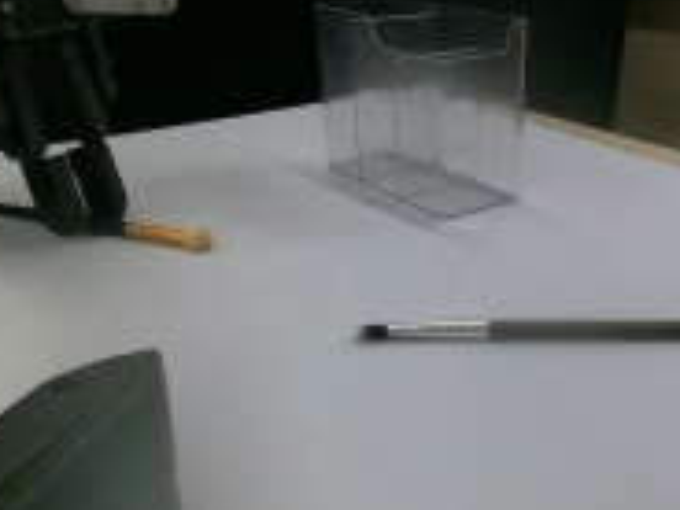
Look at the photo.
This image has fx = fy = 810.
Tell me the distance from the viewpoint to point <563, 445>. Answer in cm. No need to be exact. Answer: approx. 25 centimetres
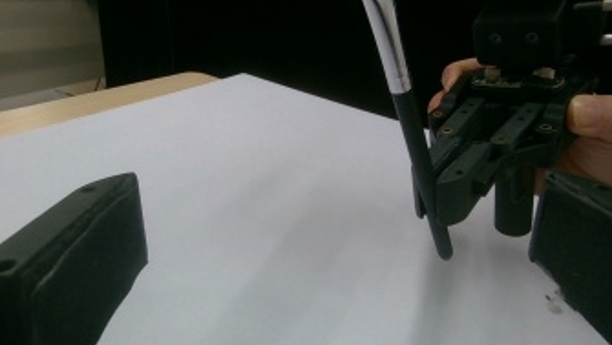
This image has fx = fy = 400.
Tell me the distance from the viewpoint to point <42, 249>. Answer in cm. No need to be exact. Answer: approx. 6 centimetres
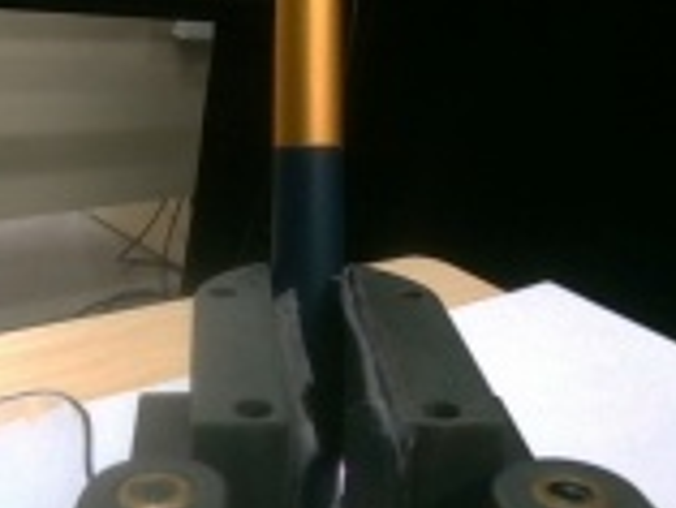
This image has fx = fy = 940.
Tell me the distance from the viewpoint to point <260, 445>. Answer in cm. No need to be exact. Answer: approx. 8 centimetres
